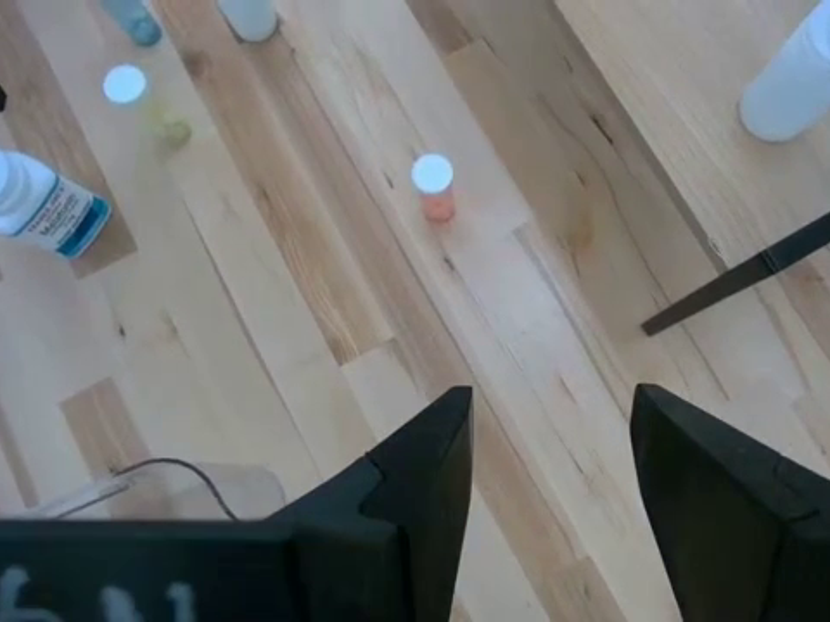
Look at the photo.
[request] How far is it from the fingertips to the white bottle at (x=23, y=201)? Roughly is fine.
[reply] Roughly 38 cm.
